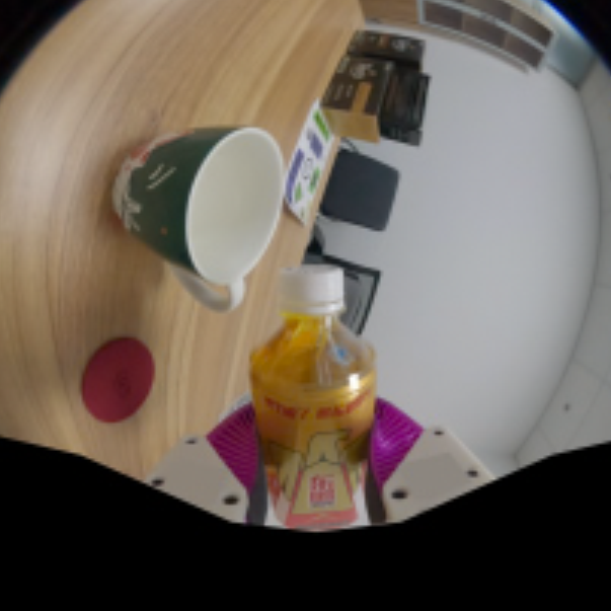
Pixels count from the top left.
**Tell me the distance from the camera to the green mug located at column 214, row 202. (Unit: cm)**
About 17.0 cm

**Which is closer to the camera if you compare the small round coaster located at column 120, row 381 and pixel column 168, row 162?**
Pixel column 168, row 162

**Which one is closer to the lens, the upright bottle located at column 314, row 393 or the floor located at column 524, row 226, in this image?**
The upright bottle

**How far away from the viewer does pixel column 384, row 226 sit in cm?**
About 125.8 cm

